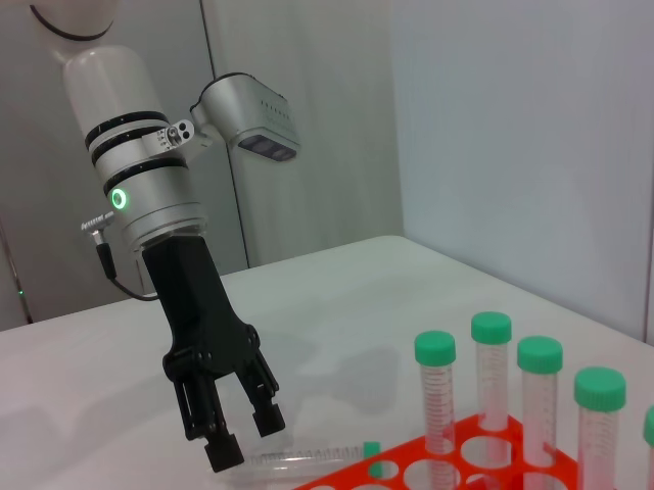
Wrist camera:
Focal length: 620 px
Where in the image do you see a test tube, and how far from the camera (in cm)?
(308, 457), 44 cm

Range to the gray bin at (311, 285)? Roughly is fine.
no gray bin visible

